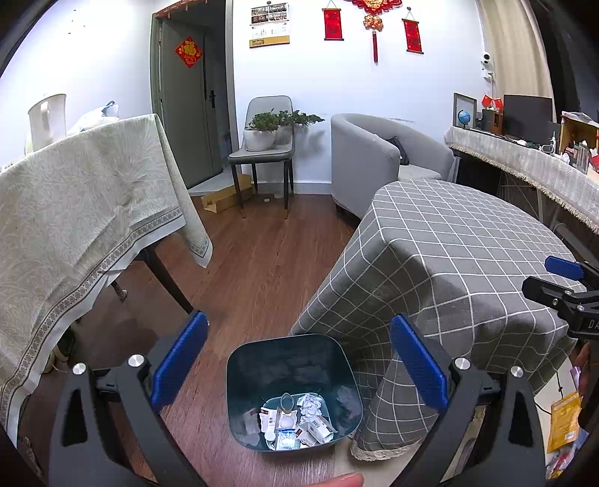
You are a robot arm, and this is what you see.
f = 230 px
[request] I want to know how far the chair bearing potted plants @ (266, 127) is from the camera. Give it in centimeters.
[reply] 125.8
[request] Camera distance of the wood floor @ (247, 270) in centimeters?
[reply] 106.5
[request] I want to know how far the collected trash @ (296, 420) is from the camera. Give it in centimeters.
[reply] 48.1
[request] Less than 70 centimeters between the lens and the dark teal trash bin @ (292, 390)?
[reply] Yes.
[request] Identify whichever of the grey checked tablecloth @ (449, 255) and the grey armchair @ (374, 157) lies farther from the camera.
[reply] grey armchair
